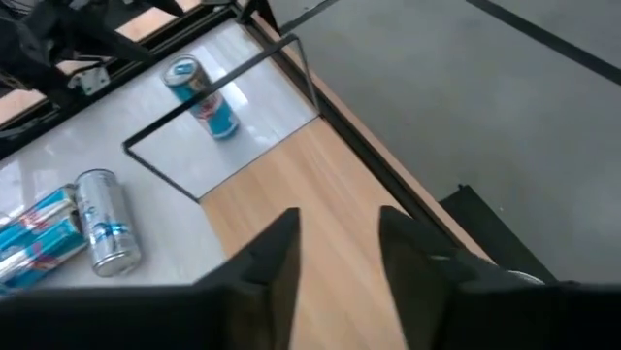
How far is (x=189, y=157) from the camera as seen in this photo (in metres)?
0.513

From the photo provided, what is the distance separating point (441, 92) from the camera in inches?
56.64

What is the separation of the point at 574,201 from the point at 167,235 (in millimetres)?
1336

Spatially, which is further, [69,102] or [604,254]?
[604,254]

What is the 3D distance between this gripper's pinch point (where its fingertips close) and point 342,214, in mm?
255

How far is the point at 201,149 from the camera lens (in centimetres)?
51.6

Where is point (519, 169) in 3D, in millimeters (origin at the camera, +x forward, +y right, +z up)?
(1208, 818, 19)

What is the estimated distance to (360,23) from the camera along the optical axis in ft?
5.784

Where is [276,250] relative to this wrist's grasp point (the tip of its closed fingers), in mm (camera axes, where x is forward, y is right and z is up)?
(-36, -18, 1)

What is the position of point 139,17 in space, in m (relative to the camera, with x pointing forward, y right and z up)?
(0.721, -0.392, 0.362)

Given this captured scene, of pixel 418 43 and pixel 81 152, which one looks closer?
pixel 81 152

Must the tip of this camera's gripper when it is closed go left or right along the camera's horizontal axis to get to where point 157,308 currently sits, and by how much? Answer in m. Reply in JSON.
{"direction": "left", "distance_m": 0.028}

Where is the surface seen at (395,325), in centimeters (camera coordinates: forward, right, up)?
(30.1, 8.4, -14.5)

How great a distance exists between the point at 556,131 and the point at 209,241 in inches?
55.48

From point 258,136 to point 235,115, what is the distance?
0.053 metres

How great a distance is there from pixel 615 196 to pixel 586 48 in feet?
2.331

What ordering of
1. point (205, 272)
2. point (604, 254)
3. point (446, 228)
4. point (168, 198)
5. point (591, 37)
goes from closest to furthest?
1. point (446, 228)
2. point (205, 272)
3. point (168, 198)
4. point (604, 254)
5. point (591, 37)

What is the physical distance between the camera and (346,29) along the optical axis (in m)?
1.762

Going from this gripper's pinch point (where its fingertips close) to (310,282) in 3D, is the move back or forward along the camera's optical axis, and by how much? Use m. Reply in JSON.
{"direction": "forward", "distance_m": 0.227}

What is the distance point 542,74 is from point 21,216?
5.858 feet

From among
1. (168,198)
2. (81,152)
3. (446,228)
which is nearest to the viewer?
(446,228)

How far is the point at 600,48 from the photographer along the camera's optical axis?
1360 millimetres

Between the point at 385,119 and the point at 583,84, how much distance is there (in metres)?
0.822

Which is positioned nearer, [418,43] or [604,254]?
[604,254]

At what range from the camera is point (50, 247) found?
0.428 metres

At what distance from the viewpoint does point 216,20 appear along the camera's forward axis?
0.646 metres

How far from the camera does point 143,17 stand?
71.9 centimetres
